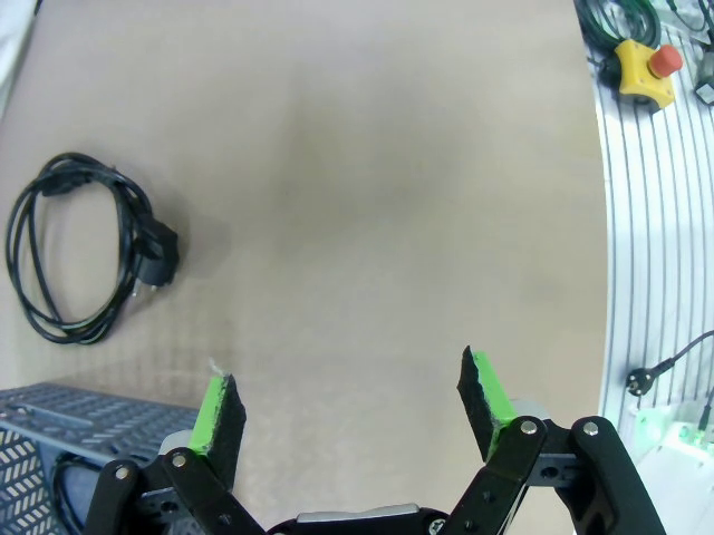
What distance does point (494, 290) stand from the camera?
284mm

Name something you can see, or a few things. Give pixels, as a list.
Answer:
- cable (83, 262)

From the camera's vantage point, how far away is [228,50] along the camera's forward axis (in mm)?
292

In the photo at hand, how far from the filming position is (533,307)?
0.283 meters

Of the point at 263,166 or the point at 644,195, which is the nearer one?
the point at 263,166

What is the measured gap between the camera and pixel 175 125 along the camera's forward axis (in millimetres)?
291

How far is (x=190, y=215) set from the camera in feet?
0.947

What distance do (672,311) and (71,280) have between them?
26.60 inches

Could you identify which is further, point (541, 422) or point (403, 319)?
point (403, 319)

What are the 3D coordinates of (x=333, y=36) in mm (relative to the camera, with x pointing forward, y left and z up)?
(291, 20, 193)

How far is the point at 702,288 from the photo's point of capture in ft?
1.371

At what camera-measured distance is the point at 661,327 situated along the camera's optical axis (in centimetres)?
41.8

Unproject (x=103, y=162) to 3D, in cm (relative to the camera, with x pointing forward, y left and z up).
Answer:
(29.1, 21.8, 9.5)

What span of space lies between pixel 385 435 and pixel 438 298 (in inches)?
4.26

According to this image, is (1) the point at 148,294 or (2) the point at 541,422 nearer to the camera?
(2) the point at 541,422

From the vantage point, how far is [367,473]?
11.05 inches

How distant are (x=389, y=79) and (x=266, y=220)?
0.474ft

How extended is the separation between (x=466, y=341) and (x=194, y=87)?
0.294 metres
